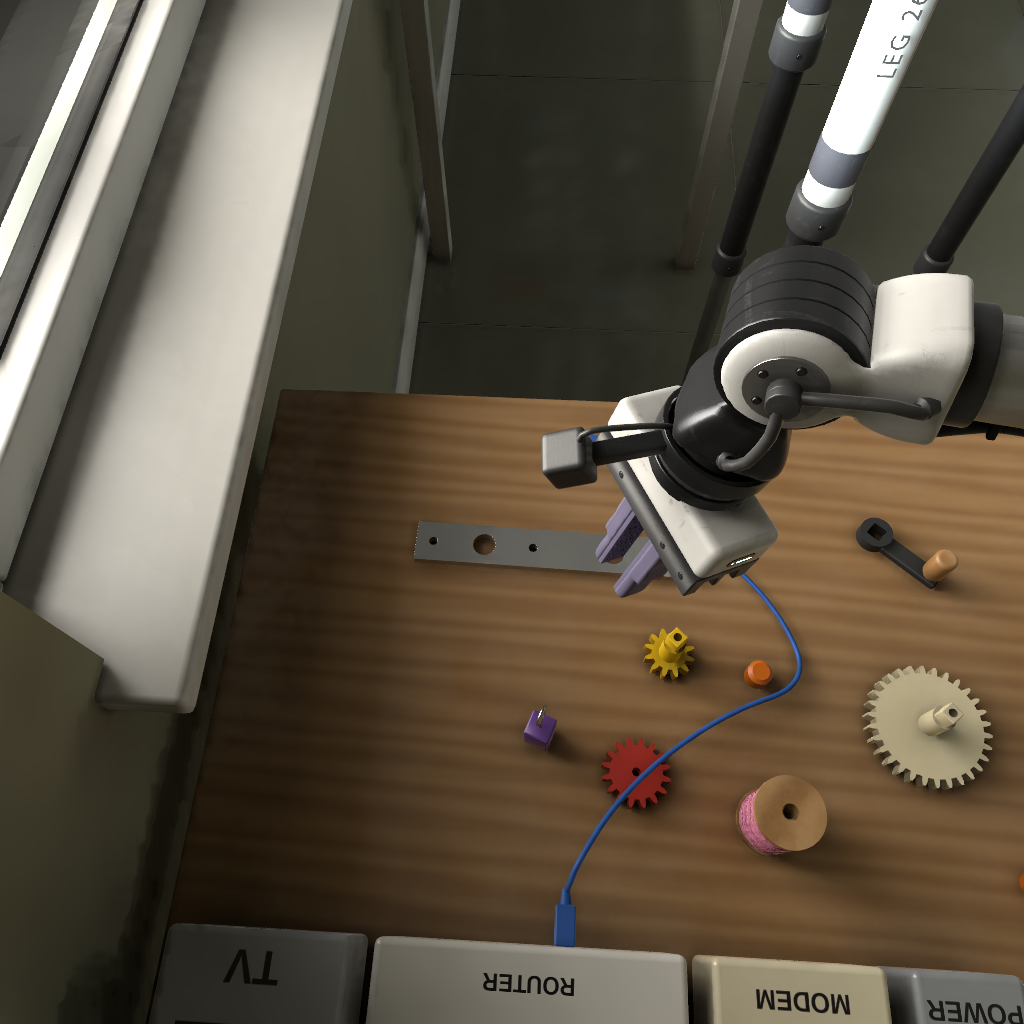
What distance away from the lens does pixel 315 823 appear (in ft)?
2.114

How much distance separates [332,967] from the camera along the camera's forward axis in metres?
0.535

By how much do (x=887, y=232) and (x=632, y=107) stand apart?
0.694 m

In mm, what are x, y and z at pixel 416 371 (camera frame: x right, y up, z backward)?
(-199, 292, -1759)

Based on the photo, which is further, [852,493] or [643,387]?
[643,387]

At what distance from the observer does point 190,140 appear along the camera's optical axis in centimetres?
80.7

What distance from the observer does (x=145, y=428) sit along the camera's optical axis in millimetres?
663

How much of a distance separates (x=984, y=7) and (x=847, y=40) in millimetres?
412

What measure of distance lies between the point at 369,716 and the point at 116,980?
0.843 ft

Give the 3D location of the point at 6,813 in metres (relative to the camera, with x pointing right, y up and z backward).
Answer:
(-0.286, -0.171, -0.479)

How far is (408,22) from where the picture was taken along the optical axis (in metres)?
1.395

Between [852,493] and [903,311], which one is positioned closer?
[903,311]

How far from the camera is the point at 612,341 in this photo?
1.789 metres

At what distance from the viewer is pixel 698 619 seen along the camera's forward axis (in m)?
0.714

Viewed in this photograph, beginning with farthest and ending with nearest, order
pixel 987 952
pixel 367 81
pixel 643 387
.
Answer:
pixel 643 387 > pixel 367 81 > pixel 987 952

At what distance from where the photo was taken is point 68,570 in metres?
0.610

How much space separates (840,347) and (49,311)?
584 millimetres

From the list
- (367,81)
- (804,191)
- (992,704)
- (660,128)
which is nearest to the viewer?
(992,704)

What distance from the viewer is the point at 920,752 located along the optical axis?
25.67 inches

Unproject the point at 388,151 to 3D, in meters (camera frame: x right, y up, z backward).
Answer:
(-0.216, 0.632, -1.482)

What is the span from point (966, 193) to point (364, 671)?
1.055 metres

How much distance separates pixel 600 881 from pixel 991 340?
0.461 m
